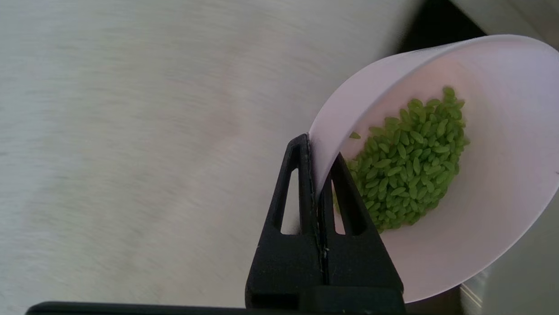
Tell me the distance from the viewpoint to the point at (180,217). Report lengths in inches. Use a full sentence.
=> The point at (180,217) has a depth from the camera of 13.3 in.
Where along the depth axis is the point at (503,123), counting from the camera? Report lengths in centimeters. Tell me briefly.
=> The point at (503,123) sits 14.8 cm from the camera.
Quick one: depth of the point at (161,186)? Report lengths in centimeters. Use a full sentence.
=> The distance from the camera to the point at (161,186) is 31.9 cm.
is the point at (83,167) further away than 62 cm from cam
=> no
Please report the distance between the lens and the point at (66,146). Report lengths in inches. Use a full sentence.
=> The camera sees the point at (66,146) at a depth of 11.0 in.
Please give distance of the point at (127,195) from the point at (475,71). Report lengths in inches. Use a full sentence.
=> A straight line from the point at (127,195) to the point at (475,71) would be 12.4 in long.
